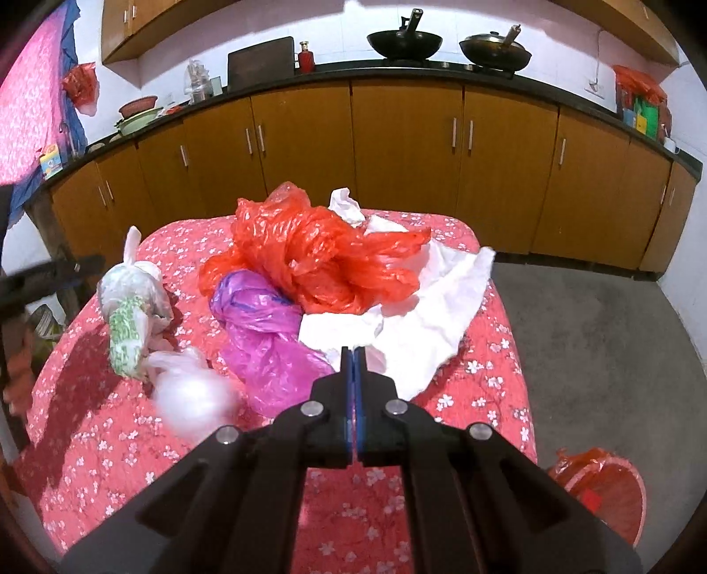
* **magenta bag position in the image:** (x=269, y=348)
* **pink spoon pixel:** Can't see any pink spoon
* **can see the table:** Yes
* **camera range to pixel (x=363, y=189):** 98 centimeters
* **est. distance pixel (x=275, y=178) to pixel (x=363, y=485):** 108 centimeters
* **pixel of the crumpled white sheet:** (x=437, y=318)
* **green-printed wrapper in frame:** Yes
